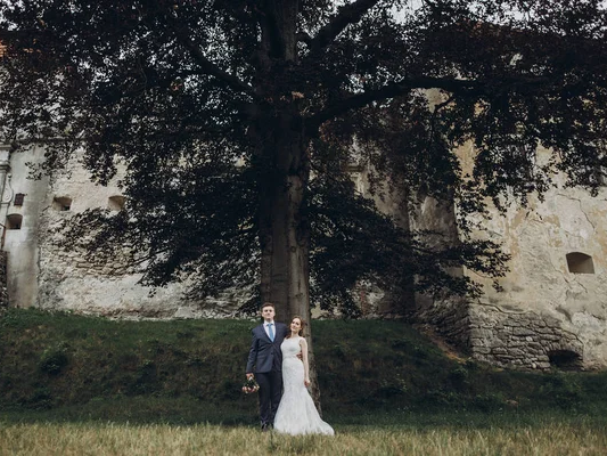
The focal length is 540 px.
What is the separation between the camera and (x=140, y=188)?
9.40m

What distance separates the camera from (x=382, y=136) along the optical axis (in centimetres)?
1054

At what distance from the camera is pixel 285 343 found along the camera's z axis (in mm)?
6407

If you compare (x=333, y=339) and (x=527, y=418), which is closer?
(x=527, y=418)

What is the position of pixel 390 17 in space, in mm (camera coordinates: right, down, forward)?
(1407, -3421, 8864)

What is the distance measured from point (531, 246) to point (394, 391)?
21.3 ft

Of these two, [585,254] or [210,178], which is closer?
[210,178]

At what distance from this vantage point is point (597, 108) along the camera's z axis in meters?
8.31

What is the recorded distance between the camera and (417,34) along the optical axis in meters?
8.01

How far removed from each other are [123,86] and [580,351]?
43.0ft

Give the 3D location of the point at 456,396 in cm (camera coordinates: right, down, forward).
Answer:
(319, 351, 1142)

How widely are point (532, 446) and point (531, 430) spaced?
1223 mm

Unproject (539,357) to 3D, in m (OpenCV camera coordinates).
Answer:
(6.12, 3.36, 14.26)

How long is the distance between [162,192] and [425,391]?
23.3 ft

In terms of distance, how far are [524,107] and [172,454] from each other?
703cm

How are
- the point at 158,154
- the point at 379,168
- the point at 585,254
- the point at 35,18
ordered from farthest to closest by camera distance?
the point at 585,254
the point at 379,168
the point at 158,154
the point at 35,18

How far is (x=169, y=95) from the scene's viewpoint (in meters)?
8.72

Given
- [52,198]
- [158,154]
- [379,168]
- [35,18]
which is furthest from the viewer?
[52,198]

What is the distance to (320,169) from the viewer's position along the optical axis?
34.2 feet

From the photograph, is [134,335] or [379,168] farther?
[134,335]

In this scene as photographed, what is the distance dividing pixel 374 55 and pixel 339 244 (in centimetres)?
322

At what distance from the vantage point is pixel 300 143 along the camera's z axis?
8947mm

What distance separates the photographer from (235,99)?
8.78m
